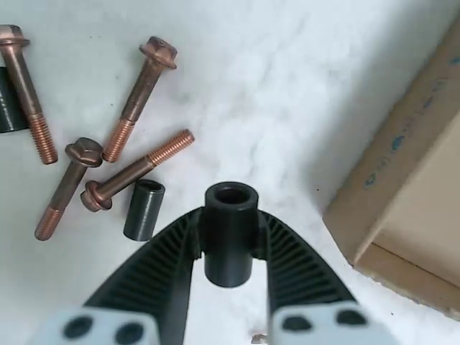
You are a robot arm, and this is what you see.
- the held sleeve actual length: 0.04 meters
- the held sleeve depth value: 0.12 meters
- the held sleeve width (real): 0.02 meters
